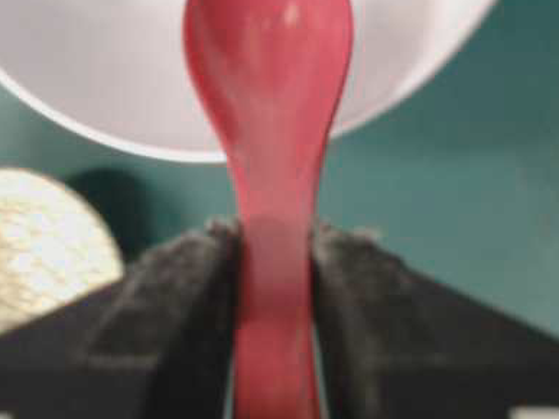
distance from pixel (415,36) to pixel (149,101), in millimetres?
I get 66 mm.
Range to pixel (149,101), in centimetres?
Close to 23.0 cm.
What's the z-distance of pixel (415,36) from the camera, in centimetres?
Pixel (415,36) sits about 21.4 cm away.
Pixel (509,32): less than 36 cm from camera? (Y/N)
Y
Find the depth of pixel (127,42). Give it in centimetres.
The camera is 24.2 cm from pixel (127,42).
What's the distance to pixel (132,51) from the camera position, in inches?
Maybe 9.5 in.
